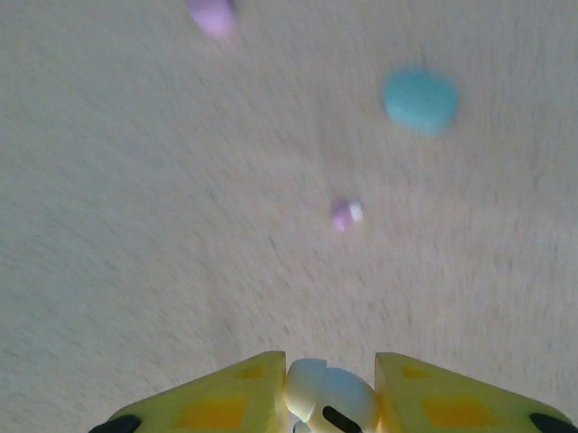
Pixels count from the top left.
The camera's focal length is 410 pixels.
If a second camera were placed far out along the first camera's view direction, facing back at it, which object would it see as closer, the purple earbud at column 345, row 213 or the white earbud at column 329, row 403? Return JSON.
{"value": "the purple earbud"}
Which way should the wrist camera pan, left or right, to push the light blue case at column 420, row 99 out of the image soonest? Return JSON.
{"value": "left"}
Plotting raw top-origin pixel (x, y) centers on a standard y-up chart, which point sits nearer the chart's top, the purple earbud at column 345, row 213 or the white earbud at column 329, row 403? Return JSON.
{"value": "the white earbud"}
